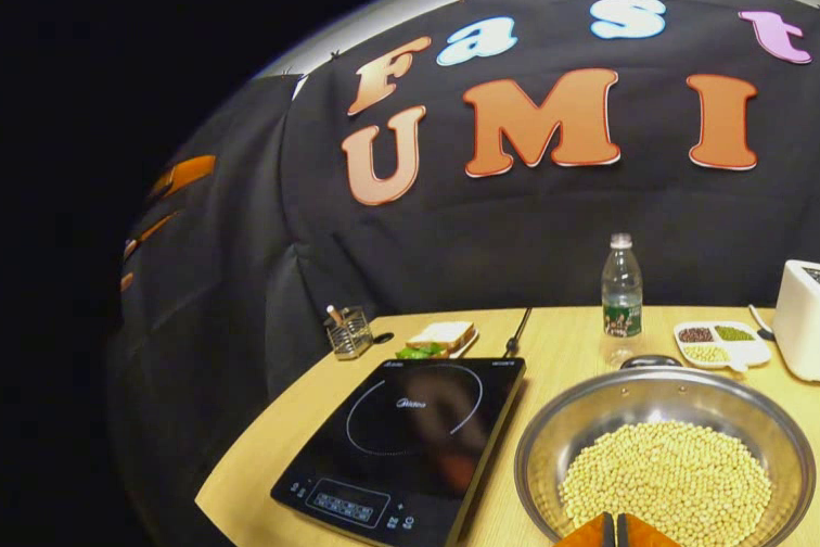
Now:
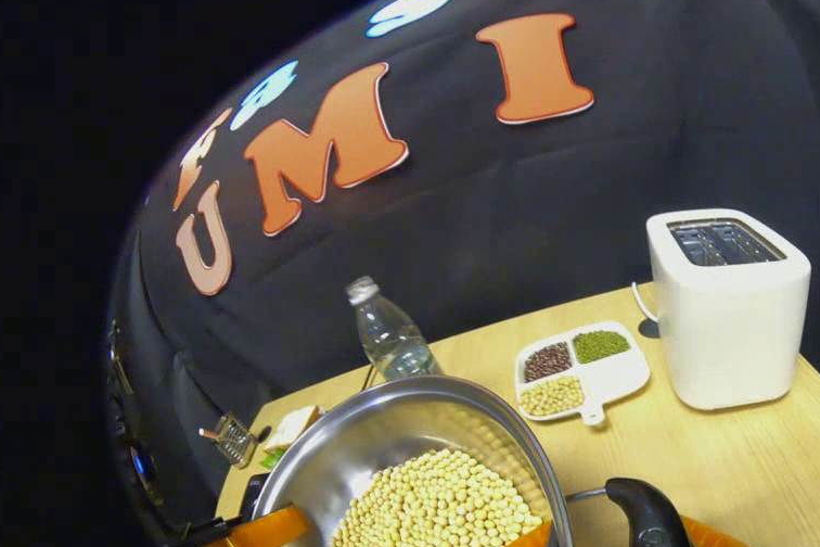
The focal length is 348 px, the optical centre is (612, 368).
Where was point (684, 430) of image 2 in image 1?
[793, 391]
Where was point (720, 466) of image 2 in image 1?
[812, 410]
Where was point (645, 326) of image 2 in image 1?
[762, 332]
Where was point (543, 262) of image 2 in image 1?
[689, 273]
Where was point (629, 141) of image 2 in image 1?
[774, 202]
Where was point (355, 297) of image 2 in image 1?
[606, 245]
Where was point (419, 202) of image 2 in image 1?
[611, 199]
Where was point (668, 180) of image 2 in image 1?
[789, 241]
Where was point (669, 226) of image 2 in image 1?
[802, 268]
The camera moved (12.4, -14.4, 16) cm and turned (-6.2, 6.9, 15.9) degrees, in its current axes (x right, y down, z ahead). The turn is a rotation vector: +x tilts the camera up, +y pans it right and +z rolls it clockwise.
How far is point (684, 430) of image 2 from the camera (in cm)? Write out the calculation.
Match in image 1: (793, 391)
Lens distortion: too large to triangulate
Depth by eye ~ 31.5 cm
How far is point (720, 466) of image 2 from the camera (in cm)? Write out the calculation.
Match in image 1: (812, 410)
Lens distortion: too large to triangulate
Depth by eye ~ 27.4 cm
